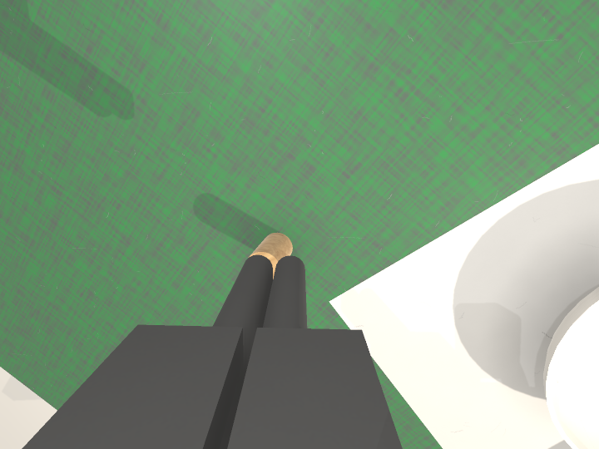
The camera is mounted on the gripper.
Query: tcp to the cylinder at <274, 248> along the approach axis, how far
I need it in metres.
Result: 0.077 m.
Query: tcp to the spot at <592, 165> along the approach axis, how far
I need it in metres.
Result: 0.073 m.
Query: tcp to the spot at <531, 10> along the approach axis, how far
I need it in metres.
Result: 0.078 m.
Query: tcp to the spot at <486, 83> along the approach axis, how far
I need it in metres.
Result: 0.082 m.
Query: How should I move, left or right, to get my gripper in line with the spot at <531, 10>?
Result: Right.
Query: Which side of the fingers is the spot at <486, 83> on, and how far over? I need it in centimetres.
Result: Right: 12.5 cm.
